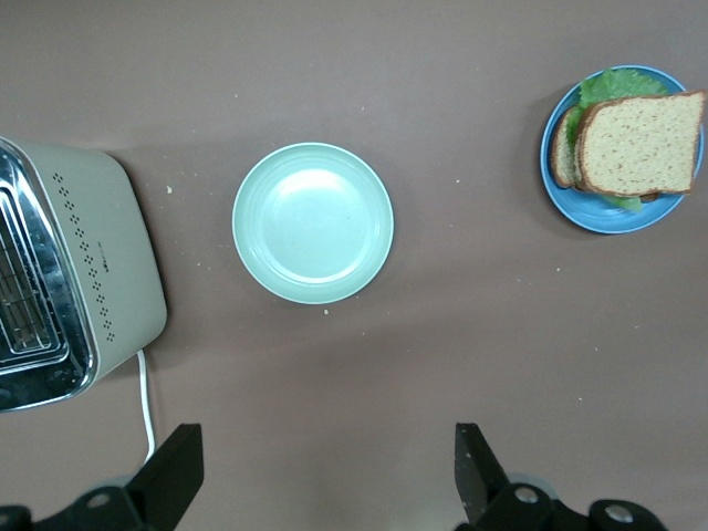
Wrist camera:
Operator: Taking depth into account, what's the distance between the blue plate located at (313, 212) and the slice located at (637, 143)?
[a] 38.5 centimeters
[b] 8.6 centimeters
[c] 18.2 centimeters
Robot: [a]
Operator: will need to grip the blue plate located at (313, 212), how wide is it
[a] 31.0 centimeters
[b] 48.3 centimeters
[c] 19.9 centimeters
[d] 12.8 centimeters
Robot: [c]
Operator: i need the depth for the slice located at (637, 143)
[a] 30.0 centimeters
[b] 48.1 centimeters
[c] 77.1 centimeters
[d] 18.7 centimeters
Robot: [b]
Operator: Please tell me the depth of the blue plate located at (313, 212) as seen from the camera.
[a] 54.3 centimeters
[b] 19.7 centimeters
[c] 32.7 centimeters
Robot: [a]
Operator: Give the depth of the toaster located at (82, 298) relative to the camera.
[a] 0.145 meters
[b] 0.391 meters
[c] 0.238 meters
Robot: [b]
